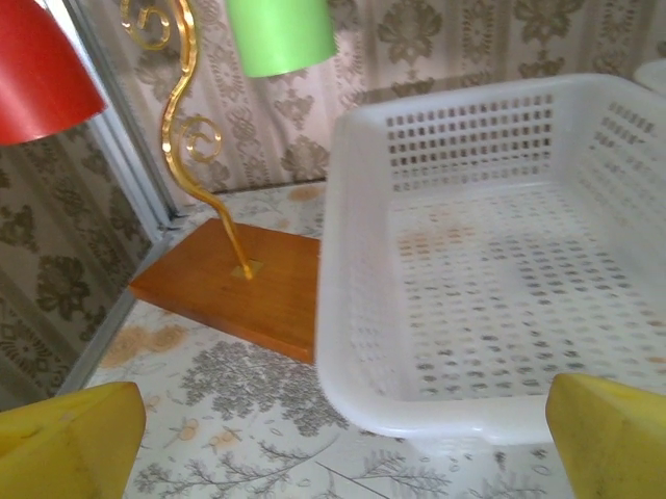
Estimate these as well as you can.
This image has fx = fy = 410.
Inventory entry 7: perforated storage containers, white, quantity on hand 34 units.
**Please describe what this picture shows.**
An empty white plastic basket stands on a floral-patterned surface beside a curling gold stand on a wooden base, with red and green cylindrical objects above and yellow gripper fingers at the lower corners.

**How far sideways must you move the gripper to be aligned with the white basket seen at [354, 312]?**
0.3 in to the right

**how far till the fingertips are even with the white basket seen at [354, 312]**
4.4 in

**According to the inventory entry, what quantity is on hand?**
34 units

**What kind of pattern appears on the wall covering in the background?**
Ornate floral motifs

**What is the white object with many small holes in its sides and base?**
A plastic basket

